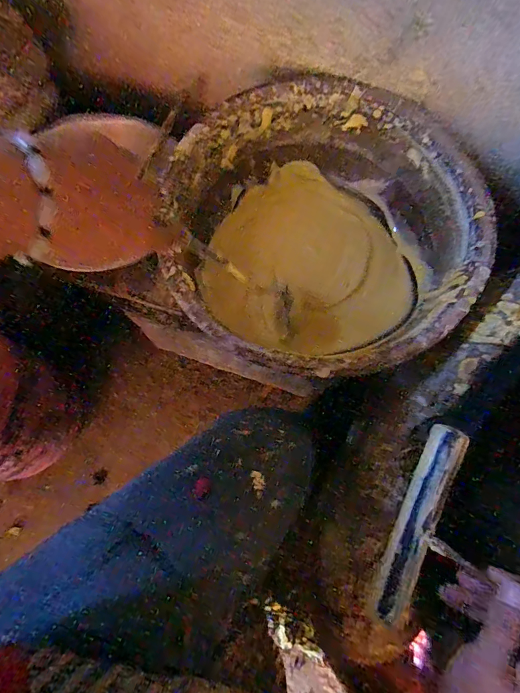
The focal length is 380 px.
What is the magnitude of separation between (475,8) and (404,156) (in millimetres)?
175

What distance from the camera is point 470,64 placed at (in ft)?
1.61

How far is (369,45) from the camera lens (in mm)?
517

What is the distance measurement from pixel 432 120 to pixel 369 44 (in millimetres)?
135

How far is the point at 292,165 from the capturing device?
0.63m

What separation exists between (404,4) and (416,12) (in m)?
0.02

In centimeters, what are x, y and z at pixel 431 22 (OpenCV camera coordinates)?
(21.5, -40.8, 47.9)

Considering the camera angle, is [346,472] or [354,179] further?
[354,179]

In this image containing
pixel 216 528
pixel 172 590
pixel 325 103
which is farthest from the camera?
pixel 325 103

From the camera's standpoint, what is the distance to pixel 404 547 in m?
0.34

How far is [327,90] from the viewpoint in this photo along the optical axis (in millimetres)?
561

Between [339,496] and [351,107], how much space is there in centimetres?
55.7

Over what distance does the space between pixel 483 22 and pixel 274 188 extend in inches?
13.06

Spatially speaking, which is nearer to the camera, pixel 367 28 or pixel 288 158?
pixel 367 28

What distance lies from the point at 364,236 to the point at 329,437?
0.34m

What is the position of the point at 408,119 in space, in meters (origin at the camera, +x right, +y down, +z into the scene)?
(0.218, -0.334, 0.560)

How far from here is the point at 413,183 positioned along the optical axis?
59.2 cm

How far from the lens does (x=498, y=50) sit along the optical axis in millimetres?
468

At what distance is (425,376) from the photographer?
0.47 meters

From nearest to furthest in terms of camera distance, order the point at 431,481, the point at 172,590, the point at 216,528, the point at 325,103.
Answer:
1. the point at 431,481
2. the point at 172,590
3. the point at 216,528
4. the point at 325,103

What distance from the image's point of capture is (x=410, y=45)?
0.50 m

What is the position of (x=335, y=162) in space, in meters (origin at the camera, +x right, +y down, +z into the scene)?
(0.123, -0.300, 0.622)

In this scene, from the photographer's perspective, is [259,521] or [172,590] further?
[259,521]
